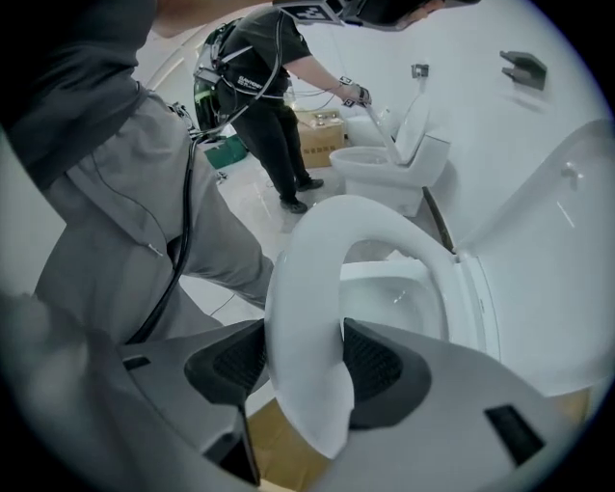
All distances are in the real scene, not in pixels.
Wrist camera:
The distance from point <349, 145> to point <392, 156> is 48 in.
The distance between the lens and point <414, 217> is 38 in.
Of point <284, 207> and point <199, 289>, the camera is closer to point <199, 289>.
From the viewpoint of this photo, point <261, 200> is 56 in away.
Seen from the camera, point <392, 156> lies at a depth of 31 in.
